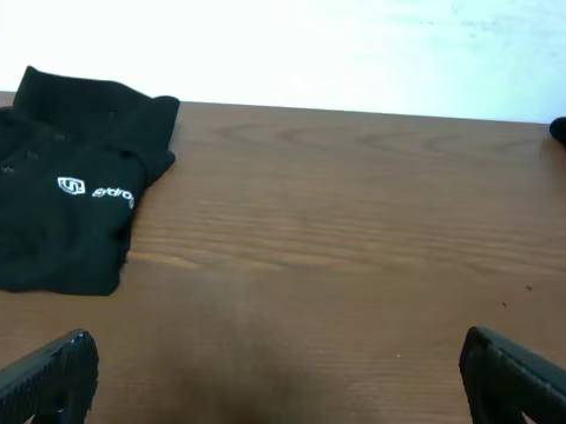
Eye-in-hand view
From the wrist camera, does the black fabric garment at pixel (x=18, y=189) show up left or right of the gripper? left
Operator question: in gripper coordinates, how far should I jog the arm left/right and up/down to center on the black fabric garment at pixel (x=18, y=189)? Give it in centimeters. left by 21.6, down by 5.2
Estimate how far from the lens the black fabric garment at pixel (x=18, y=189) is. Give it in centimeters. 32.3
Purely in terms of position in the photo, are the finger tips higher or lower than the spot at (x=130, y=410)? higher
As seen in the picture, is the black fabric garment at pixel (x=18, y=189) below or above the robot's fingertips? above
